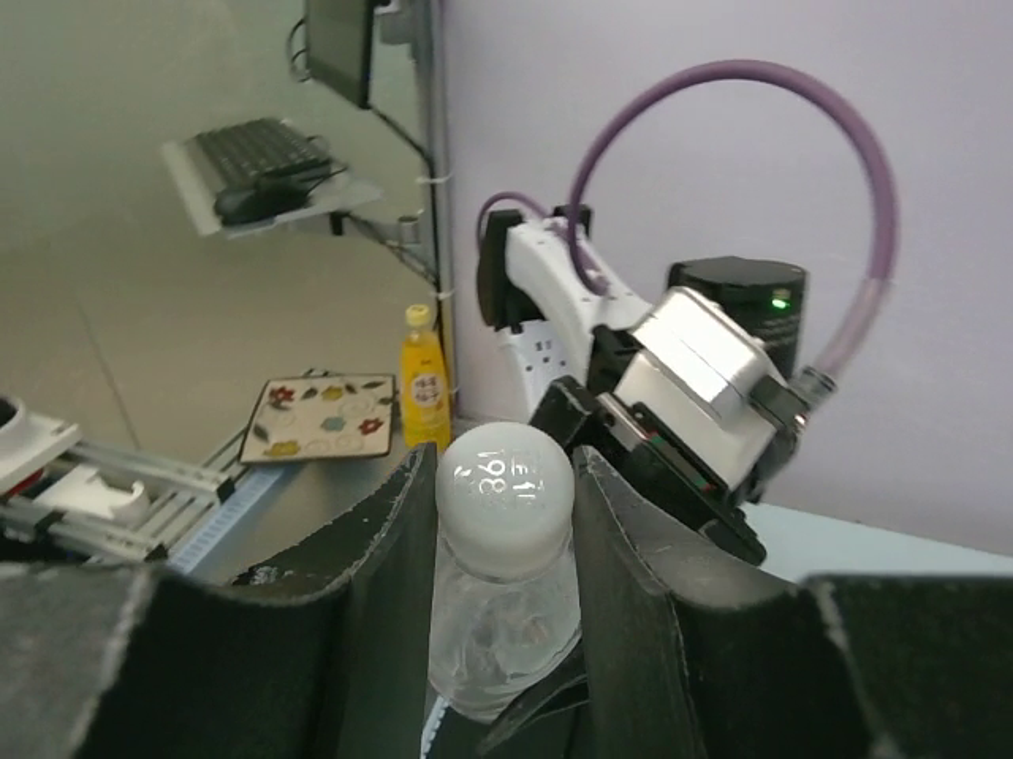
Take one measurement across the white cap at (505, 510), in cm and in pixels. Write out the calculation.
Real size: about 3.4 cm
Endpoints: (505, 422), (505, 577)
Size in the image = 577 - 422 = 155 px
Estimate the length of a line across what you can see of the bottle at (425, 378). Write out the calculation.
Real size: about 6.1 cm
Endpoints: (401, 378), (447, 378)
Size in the image = 447 - 401 = 46 px
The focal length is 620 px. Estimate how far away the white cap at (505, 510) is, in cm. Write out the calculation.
Depth = focal length * real size / size in the image = 620 * 3.4 / 155 = 13.6 cm
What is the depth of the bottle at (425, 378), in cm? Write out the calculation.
Depth = focal length * real size / size in the image = 620 * 6.1 / 46 = 82.2 cm
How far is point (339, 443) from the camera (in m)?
0.89
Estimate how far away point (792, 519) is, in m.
0.80
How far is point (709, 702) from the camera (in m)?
0.06
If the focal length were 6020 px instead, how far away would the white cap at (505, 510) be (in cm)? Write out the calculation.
Depth = focal length * real size / size in the image = 6020 * 3.4 / 155 = 132.1 cm
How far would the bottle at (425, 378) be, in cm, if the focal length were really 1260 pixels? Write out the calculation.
Depth = focal length * real size / size in the image = 1260 * 6.1 / 46 = 167.1 cm
